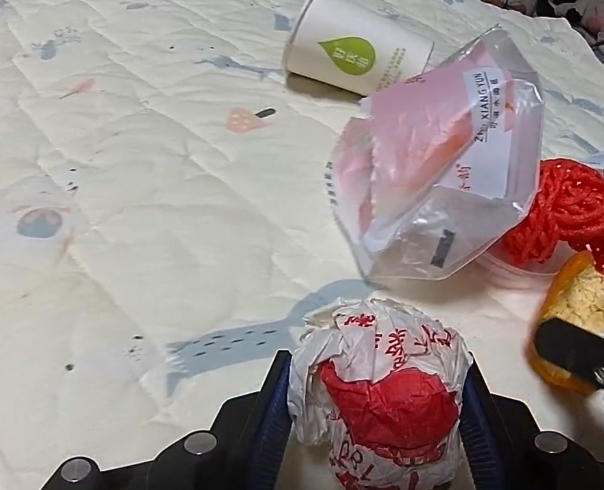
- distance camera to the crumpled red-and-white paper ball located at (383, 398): 90 mm
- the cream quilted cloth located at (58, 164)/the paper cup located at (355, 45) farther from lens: the paper cup
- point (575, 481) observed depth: 55 mm
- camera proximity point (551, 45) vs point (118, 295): point (118, 295)
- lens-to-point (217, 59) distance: 291 mm
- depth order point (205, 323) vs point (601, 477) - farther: point (205, 323)
